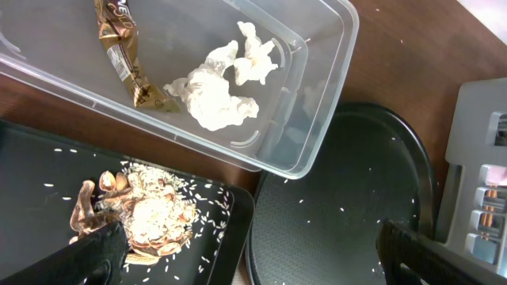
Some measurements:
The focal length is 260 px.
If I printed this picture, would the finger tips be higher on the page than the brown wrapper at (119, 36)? no
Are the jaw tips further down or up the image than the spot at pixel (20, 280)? up
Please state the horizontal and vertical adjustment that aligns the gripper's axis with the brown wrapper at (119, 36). left: 123 mm / up: 57 mm
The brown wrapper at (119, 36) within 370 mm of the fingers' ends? yes
